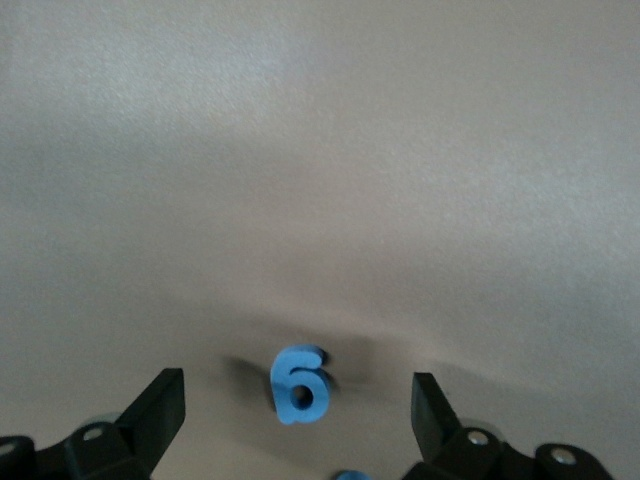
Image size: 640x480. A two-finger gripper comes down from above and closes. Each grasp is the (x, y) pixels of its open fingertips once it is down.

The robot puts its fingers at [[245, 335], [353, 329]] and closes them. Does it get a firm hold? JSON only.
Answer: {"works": false, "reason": "slips"}

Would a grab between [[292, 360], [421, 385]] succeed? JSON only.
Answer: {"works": false, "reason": "finger_hits_object"}

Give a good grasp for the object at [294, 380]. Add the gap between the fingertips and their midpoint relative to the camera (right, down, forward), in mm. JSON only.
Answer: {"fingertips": [[250, 381], [355, 378]], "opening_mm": 46, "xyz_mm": [-9, 59, 168]}

